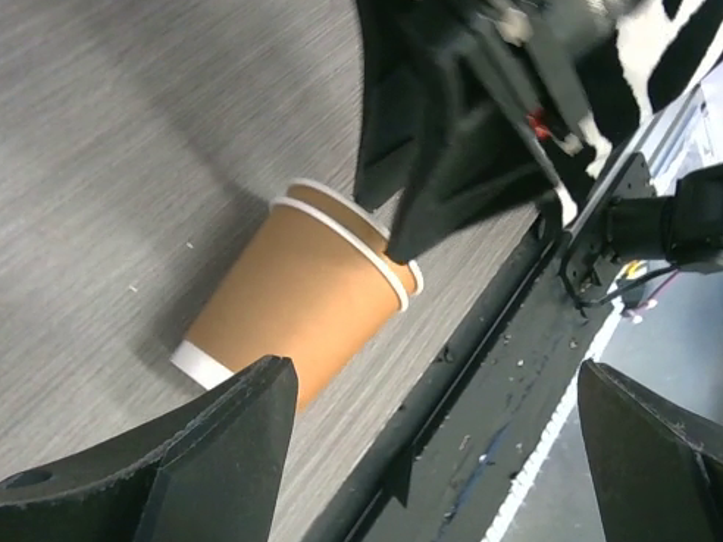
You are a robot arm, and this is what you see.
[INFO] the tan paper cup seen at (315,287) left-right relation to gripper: left
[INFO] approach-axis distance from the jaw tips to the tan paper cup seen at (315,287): 3.5in
